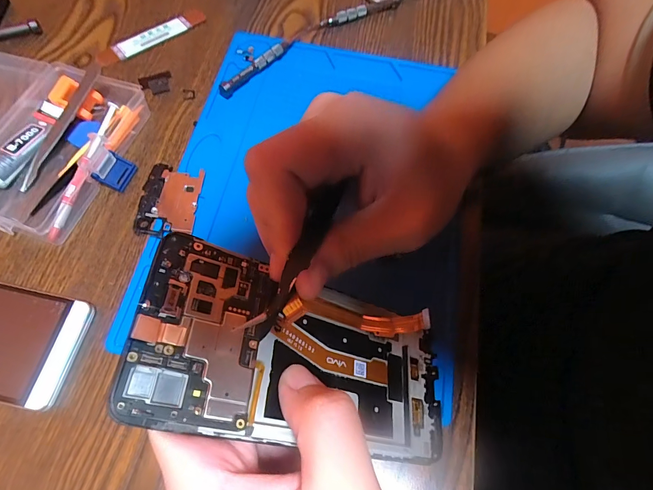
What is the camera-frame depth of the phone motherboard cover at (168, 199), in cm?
27.3
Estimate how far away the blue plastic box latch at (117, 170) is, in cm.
27.9
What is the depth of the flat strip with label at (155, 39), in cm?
34.2
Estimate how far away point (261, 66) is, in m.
0.319
